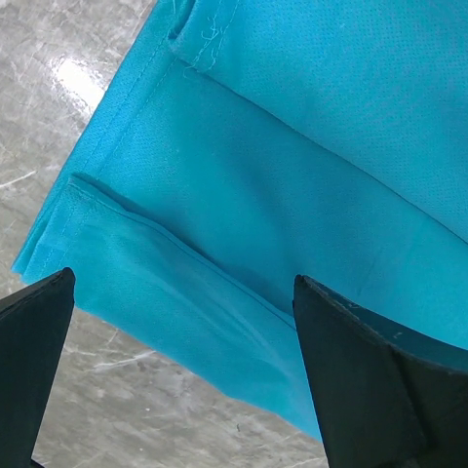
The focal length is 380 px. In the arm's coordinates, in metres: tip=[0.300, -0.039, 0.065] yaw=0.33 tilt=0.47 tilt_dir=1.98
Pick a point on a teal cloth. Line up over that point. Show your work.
Teal cloth: pixel (267, 141)
Spot straight below the gripper: (191, 229)
Gap right in the picture ≈ 0.035 m
Gap up in the picture ≈ 0.045 m
Picture right, in the arm's axes = (cos(yaw), sin(yaw)) = (cos(0.33), sin(0.33)) = (0.946, 0.324)
Picture up, in the arm's axes = (-sin(yaw), cos(yaw)) = (-0.324, 0.946)
Move = gap right × picture right + gap up × picture up = 0.035 × (0.946, 0.324) + 0.045 × (-0.324, 0.946) = (0.019, 0.054) m
Target = tip + move = (0.300, -0.039) + (0.019, 0.054) = (0.319, 0.015) m
Distance to move = √(0.019² + 0.054²) = 0.057 m
Lined up already (within 0.02 m)? 0.057 ≥ 0.02, so no
